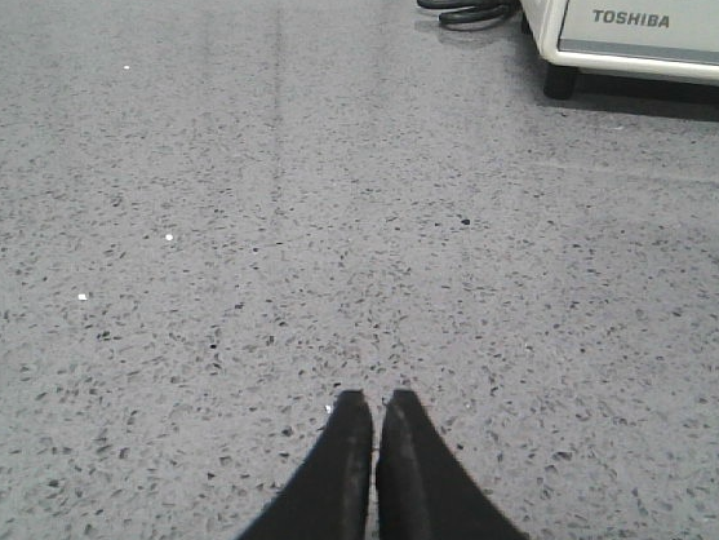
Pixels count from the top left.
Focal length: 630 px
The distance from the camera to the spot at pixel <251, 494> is 16.0 cm.
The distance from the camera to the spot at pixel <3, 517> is 15.2 cm.
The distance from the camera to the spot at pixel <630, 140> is 34.3 cm.
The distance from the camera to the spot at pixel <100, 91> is 36.0 cm.
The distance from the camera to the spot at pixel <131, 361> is 19.4 cm.
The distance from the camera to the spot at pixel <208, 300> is 21.8 cm.
